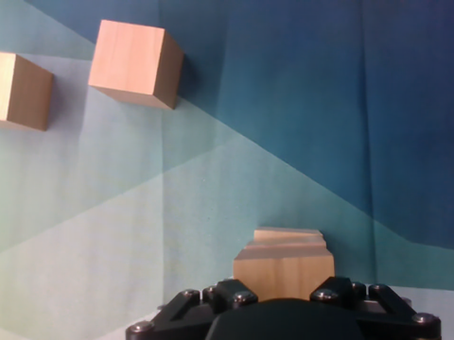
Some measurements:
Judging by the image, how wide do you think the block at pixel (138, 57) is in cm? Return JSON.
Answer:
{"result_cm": 7.8}
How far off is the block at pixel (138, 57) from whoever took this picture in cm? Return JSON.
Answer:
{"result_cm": 37.5}
